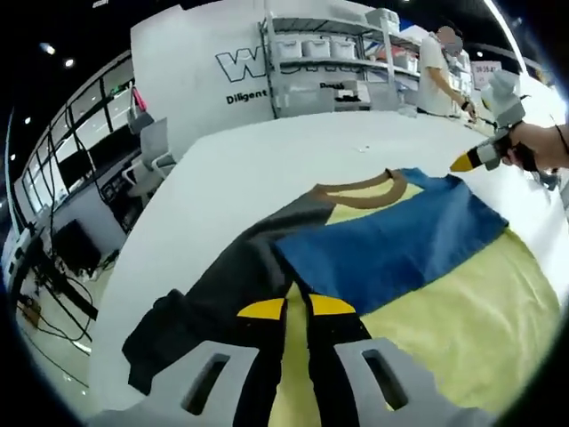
How far away from the viewer does the dark grey sleeve at x=222, y=294 sit?
Answer:
132 mm.
distance camera the spot at pixel x=296, y=79
Answer:
2099 mm.
Farther one, the garment at x=400, y=258 or the spot at pixel x=411, y=132?
Answer:
The spot at pixel x=411, y=132.
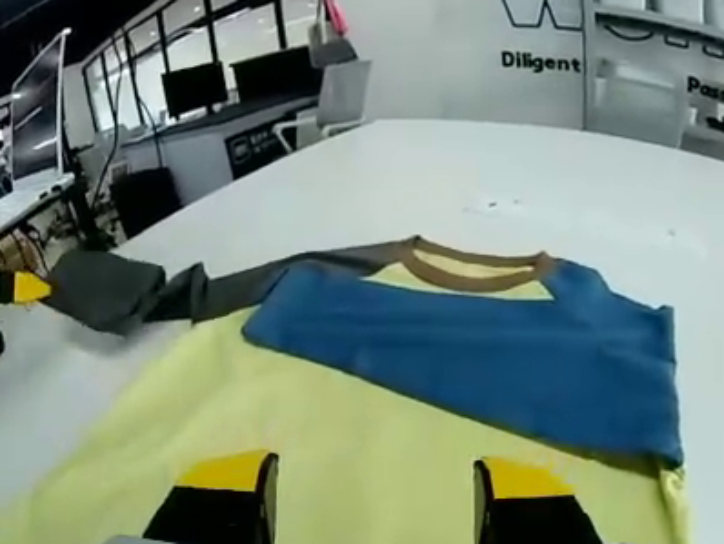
How far away from the viewer does the brown collar at x=477, y=266 sit?
Answer:
321 mm.
distance camera the sleeve at x=119, y=288
Answer:
302 mm.
Farther one, the spot at pixel x=615, y=51 or the spot at pixel x=652, y=450?
Answer:
The spot at pixel x=615, y=51.
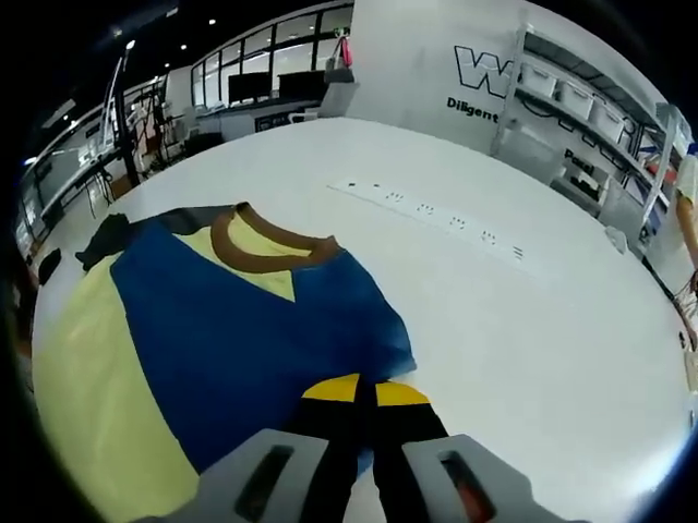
How far away from the viewer does the brown collar at x=267, y=242 sit?
Answer:
189 mm.
distance camera the white power strip at x=436, y=209
Answer:
269 mm.
Farther one, the white table at x=524, y=327 or the spot at pixel x=191, y=235?
Answer:
The spot at pixel x=191, y=235.
